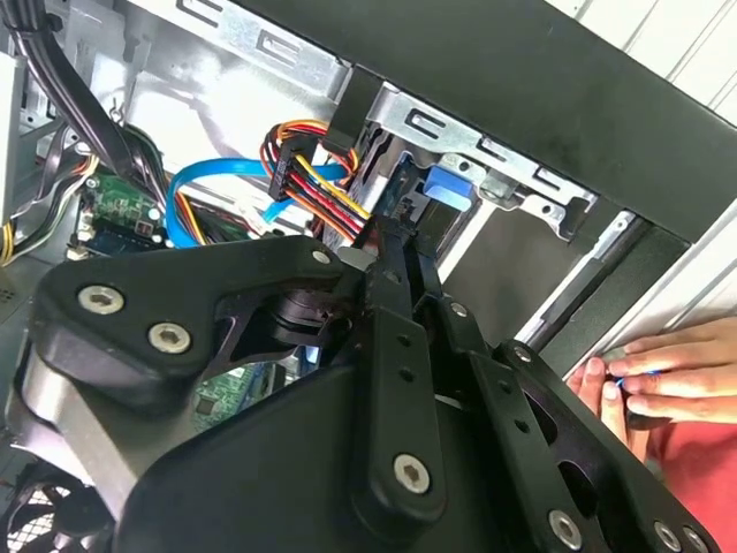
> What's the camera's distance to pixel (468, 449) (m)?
Approx. 0.08 m.
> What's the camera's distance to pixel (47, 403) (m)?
Approx. 0.07 m.
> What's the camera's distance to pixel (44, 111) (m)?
Approx. 0.22 m.
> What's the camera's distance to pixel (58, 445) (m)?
Approx. 0.07 m.
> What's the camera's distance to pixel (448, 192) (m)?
Approx. 0.16 m.
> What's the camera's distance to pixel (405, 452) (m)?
Approx. 0.07 m.
